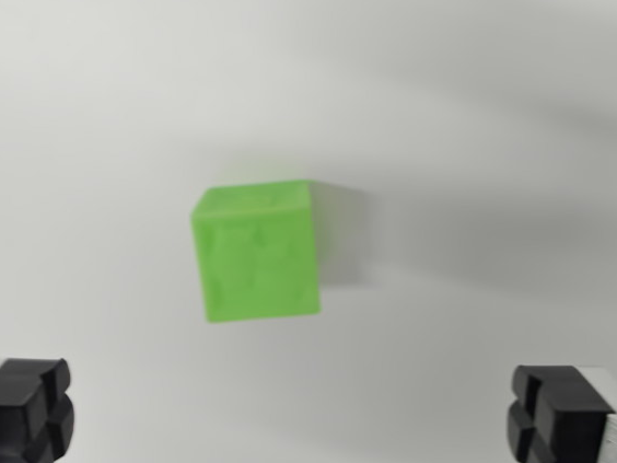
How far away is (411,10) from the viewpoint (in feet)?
0.875

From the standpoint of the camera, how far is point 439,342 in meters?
0.320

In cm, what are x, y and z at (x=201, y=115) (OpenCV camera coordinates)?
(-5.4, -5.8, 27.9)

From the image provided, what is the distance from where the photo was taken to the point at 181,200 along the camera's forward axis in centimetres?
29.1

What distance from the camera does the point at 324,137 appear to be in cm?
28.3

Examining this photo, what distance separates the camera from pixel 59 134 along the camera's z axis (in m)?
0.280

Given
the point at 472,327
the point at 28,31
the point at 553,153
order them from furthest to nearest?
the point at 472,327 → the point at 553,153 → the point at 28,31

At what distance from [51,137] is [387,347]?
213 mm

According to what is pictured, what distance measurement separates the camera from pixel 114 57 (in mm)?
270

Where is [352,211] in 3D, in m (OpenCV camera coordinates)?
(0.024, -0.011, 0.296)

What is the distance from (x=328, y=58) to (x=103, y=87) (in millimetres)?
112

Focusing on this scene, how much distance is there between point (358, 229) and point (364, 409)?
0.113 m

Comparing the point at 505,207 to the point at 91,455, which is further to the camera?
the point at 91,455

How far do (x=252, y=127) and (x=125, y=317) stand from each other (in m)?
0.129

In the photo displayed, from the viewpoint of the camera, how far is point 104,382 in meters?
0.322

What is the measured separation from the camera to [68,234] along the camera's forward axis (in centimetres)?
29.5

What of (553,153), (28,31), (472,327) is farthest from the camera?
(472,327)

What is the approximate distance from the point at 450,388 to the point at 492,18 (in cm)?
20.4

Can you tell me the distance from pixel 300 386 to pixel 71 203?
16.4 centimetres

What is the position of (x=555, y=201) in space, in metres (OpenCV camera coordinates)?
(0.131, -0.016, 0.296)

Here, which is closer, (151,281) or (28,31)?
(28,31)

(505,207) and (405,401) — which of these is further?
(405,401)

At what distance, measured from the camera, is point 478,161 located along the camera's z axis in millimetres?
289
